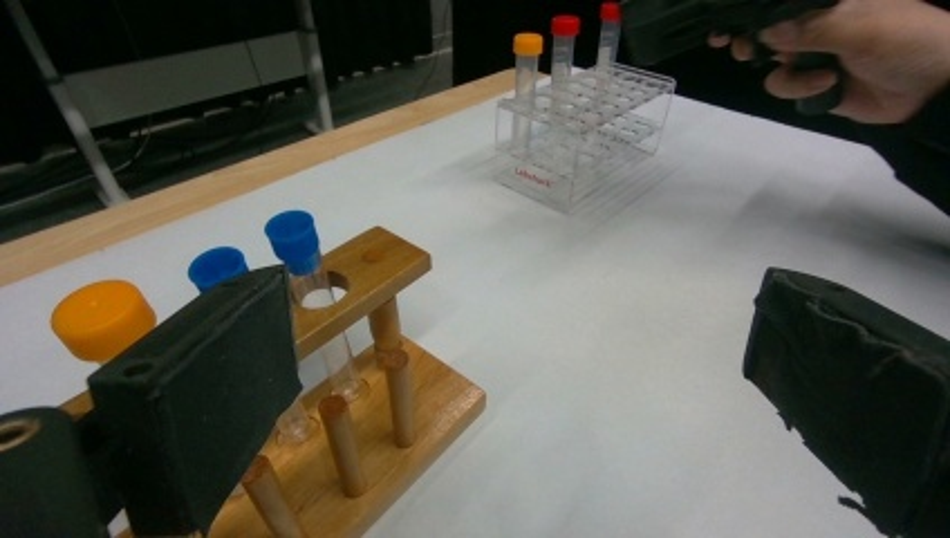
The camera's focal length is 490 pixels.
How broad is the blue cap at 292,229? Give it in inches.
0.6 in.
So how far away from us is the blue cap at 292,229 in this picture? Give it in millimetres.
164 mm.
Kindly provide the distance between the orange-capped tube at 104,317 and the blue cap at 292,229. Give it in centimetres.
5.8 cm.
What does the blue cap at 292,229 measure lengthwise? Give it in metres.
0.022 m.
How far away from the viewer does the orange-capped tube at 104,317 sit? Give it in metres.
0.125 m.
